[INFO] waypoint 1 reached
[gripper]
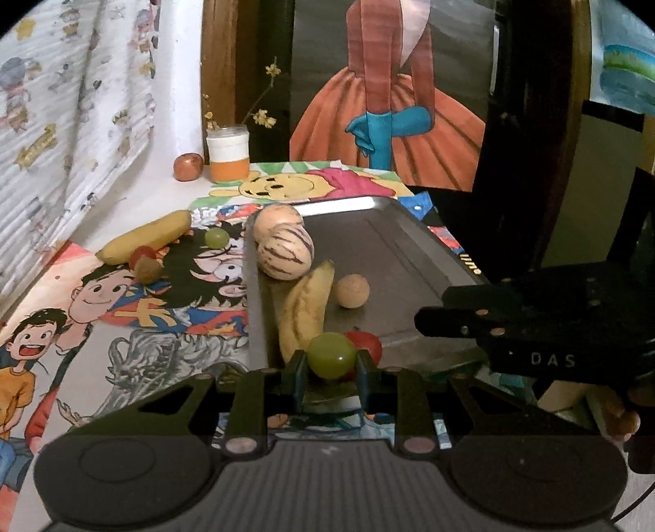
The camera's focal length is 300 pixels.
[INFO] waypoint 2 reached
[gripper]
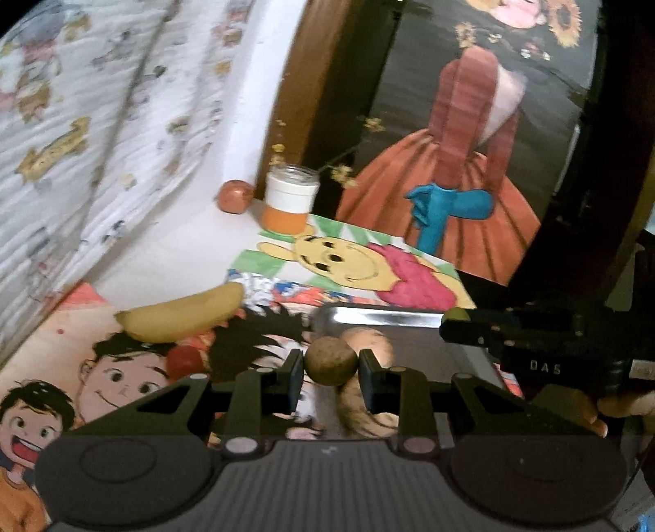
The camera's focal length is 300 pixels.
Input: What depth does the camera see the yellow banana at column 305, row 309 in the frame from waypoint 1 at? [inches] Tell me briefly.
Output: 8.1 inches, roughly.
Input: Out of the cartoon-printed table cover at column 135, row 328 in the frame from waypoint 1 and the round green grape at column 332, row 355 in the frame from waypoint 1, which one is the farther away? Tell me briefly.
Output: The farther one is the cartoon-printed table cover.
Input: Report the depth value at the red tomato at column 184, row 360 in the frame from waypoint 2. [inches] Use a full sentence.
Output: The camera is 8.1 inches from the red tomato at column 184, row 360 in the frame from waypoint 2.
